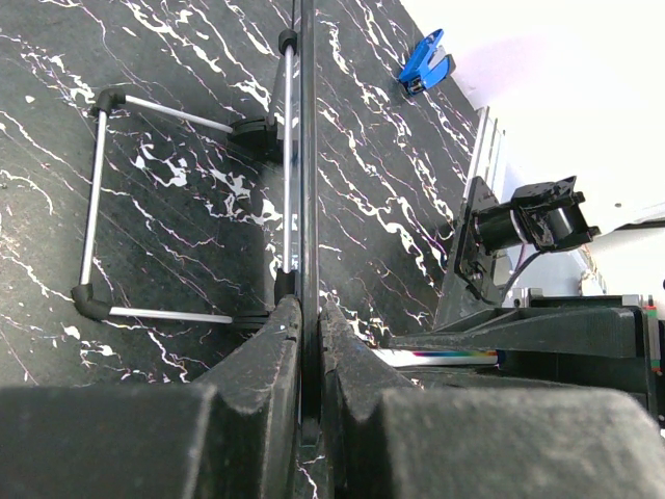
Input: What depth would a depth sensor at the camera report for the blue clip @ x=425, y=64? (in inches) Reply in plain English.
Output: Depth: 24.4 inches.
Input: What's the depth to pixel x=583, y=355? (in inches) Reply in plain English.
Output: The camera is 9.1 inches from pixel x=583, y=355.
Input: What's the z-distance of pixel x=157, y=150 from the camera? (in inches) Reply in plain English.
Output: It's 12.6 inches away.
Input: the depth at pixel x=135, y=226? (in inches) Reply in plain English.
Output: Estimated at 11.6 inches.
Input: Find the depth of pixel x=425, y=221. (in inches) Reply in plain English.
Output: Depth: 22.1 inches.
Input: Estimate how far pixel x=425, y=221 lies from the blue clip @ x=425, y=64 in the physical scene. (in inches) Reply in plain English.
Output: Approximately 8.9 inches.
Input: Pixel x=231, y=371 and pixel x=26, y=101: which is further from the camera? Reply in plain English.
Output: It's pixel x=26, y=101.
Input: In this picture, how far from the camera is pixel x=568, y=120? (in inches) Reply in plain English.
Output: Looks like 31.0 inches.
